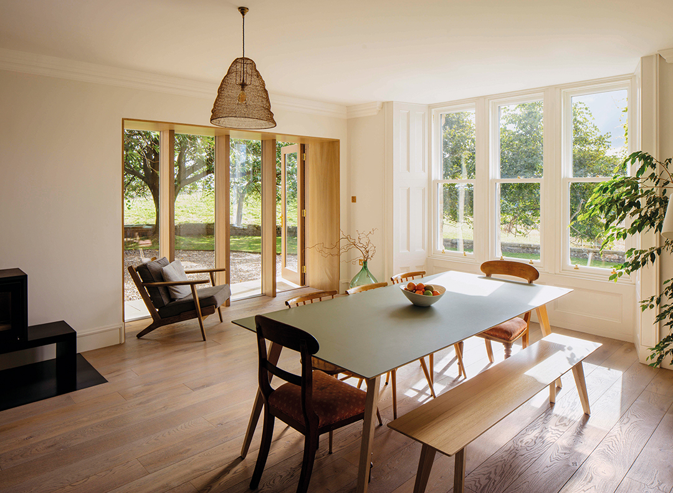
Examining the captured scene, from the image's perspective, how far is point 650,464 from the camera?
7.97 ft

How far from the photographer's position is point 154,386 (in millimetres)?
3432

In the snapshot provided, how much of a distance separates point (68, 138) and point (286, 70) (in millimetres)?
2153

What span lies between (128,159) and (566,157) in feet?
16.6

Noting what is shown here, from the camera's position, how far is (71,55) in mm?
3828

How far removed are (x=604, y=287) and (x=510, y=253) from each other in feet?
3.72

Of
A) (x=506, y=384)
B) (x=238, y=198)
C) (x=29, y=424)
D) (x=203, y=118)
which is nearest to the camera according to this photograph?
(x=506, y=384)

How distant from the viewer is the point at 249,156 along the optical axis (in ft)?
20.2

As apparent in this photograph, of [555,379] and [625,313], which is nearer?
[555,379]

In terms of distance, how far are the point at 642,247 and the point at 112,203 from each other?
198 inches

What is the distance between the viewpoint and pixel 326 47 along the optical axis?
12.0 ft

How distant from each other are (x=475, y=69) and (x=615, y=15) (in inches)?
55.1

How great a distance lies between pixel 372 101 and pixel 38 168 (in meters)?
3.94

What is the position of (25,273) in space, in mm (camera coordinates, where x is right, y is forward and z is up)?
(-2673, 3723, -230)

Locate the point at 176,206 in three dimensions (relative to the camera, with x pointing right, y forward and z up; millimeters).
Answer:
(-2031, 5488, 505)

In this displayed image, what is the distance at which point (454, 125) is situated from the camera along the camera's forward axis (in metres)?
5.87

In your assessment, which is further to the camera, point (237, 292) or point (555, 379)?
point (237, 292)

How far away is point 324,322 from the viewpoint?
2533 millimetres

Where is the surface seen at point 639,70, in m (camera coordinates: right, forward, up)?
(2.77, 3.97, 1.61)

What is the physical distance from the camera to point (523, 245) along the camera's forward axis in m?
5.32

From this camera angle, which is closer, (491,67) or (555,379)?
(555,379)

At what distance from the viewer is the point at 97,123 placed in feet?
13.8

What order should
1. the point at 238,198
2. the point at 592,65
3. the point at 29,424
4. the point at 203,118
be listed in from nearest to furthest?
the point at 29,424 → the point at 592,65 → the point at 203,118 → the point at 238,198
